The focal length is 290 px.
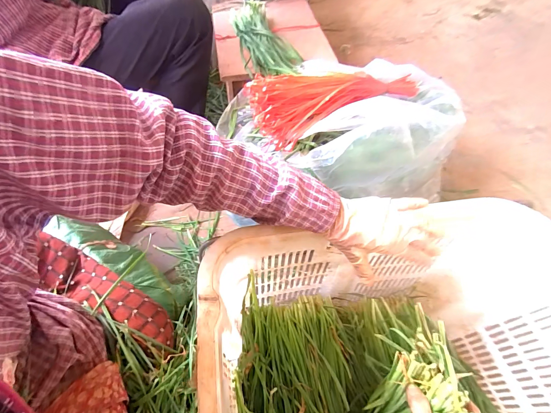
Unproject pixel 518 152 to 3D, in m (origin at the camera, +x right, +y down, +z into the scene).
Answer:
(0.809, -0.175, 1.060)

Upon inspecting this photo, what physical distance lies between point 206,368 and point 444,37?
181.8 centimetres

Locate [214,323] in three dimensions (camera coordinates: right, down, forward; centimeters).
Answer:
(-6.9, 13.2, 31.1)

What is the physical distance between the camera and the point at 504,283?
0.46m

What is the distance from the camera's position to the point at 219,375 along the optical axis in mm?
283

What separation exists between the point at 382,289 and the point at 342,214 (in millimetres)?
329

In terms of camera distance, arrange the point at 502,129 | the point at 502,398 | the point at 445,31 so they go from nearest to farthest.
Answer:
the point at 502,398, the point at 502,129, the point at 445,31

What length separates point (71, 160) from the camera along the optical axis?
22.0 centimetres

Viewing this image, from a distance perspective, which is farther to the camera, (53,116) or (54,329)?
(54,329)

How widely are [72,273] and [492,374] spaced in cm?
73.9

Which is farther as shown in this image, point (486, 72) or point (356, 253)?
point (486, 72)

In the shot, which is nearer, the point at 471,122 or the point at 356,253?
the point at 356,253

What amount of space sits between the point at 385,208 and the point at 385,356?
0.911ft

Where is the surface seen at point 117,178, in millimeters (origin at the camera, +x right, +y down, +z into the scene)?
(-147, -26, 259)

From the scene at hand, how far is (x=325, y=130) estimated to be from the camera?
0.59 meters

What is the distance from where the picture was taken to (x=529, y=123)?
45.02 inches

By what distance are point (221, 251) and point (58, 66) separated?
244mm

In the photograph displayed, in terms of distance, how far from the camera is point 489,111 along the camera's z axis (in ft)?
3.89

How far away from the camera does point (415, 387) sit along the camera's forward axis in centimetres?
34.6

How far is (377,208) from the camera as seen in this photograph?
379mm

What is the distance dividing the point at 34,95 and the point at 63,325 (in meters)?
0.31

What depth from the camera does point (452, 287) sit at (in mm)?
558

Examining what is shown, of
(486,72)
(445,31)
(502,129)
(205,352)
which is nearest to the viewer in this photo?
(205,352)
